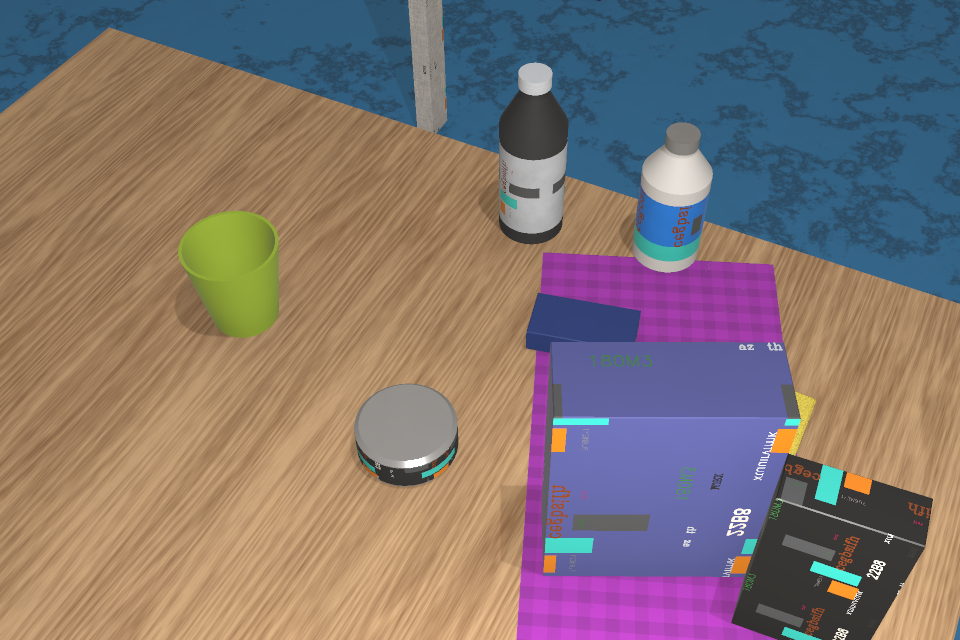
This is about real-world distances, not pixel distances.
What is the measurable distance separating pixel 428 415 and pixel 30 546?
33.0 centimetres

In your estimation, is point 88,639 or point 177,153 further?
point 177,153

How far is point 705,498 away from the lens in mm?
751

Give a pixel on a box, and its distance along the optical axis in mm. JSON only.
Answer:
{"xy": [662, 455], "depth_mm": 712}

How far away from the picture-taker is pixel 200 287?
0.94 m

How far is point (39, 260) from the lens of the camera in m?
1.07

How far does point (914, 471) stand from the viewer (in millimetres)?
897

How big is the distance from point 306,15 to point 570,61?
73.0 centimetres

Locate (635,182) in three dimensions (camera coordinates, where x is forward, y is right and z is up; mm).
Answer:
(2478, 353, 312)

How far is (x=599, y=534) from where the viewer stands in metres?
0.79

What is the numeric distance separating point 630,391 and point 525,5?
242.8 centimetres

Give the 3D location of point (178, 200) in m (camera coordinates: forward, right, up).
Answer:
(1.124, -0.310, 0.123)

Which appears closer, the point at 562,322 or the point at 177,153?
the point at 562,322

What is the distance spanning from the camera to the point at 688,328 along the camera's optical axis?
100.0 centimetres

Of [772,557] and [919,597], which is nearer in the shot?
[772,557]

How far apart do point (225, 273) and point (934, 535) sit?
0.65 m

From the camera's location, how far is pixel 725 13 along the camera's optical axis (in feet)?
9.56

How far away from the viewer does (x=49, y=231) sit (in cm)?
109.6
